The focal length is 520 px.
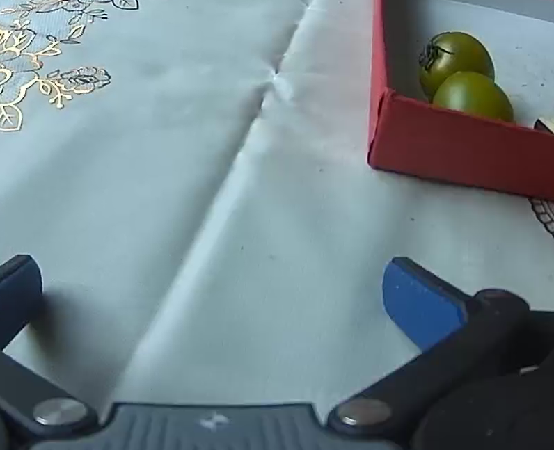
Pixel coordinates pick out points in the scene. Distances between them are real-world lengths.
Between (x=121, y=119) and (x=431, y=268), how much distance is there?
5.37 inches

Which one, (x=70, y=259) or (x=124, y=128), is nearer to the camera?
(x=70, y=259)

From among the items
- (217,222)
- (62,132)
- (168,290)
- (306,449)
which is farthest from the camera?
(62,132)

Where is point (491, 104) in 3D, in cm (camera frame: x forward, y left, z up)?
(18.3, -8.3, 4.3)

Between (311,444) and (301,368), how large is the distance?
8.2 cm

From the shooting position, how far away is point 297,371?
0.464 feet

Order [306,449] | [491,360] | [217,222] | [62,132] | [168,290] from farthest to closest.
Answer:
[62,132], [217,222], [168,290], [491,360], [306,449]

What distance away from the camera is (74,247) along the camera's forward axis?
0.161 meters

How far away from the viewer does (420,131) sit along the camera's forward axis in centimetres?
17.9

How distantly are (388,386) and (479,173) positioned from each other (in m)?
0.137

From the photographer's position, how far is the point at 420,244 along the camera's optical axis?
17.7 centimetres

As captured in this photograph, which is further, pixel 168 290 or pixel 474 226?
pixel 474 226

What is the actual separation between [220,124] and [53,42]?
11.4cm

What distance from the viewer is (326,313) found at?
155mm

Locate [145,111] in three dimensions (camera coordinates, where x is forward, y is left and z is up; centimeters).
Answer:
(21.1, 5.6, 4.8)

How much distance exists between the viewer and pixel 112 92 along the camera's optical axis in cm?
21.9

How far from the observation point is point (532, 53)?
27.3 centimetres

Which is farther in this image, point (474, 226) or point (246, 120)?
point (246, 120)

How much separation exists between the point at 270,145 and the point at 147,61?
83mm

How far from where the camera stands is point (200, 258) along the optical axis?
0.165 meters

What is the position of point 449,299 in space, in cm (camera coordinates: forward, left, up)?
(11.3, -3.9, -1.8)

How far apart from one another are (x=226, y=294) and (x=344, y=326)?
0.037 m

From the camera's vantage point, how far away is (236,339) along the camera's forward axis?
0.481ft
